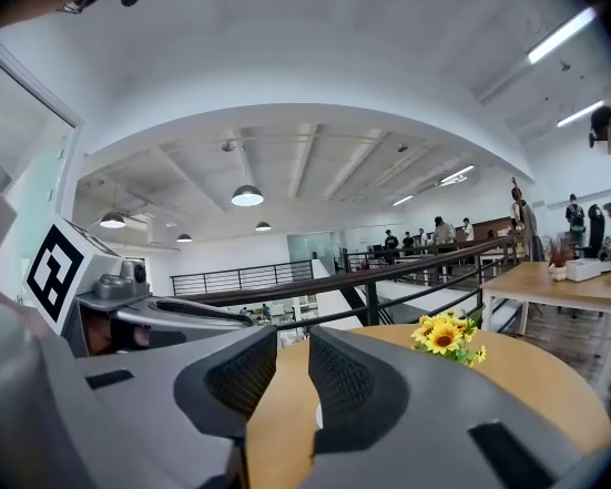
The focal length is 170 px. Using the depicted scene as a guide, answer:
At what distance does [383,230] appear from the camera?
652.0cm

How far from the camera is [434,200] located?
520.7cm

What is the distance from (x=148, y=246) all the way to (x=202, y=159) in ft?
11.361

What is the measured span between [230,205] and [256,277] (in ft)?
9.126

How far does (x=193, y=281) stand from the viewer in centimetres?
533.3

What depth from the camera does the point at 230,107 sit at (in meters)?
0.867

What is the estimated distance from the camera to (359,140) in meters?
3.331

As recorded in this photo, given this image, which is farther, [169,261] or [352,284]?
[169,261]

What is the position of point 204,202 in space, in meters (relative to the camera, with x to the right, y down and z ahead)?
(-3.412, -1.450, 5.025)

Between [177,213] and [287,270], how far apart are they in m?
4.349

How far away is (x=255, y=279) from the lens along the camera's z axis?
5664mm

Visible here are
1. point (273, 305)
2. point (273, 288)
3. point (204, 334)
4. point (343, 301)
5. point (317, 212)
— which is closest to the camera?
point (204, 334)

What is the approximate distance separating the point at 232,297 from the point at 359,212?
20.658 feet

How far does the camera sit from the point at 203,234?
536.0 centimetres

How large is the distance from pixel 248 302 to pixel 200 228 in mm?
5765

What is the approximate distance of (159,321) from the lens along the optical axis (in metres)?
0.089

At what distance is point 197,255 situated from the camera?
536.8 centimetres

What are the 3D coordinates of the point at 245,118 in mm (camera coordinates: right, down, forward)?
(-417, -910, 987)

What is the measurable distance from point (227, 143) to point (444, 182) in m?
6.275

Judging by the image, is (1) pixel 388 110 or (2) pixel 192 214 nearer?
(1) pixel 388 110

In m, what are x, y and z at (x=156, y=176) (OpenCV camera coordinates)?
(-3.600, -1.681, 3.050)

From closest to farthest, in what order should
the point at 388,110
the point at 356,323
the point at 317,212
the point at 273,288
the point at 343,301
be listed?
the point at 273,288
the point at 388,110
the point at 356,323
the point at 343,301
the point at 317,212

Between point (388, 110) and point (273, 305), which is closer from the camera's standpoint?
point (388, 110)
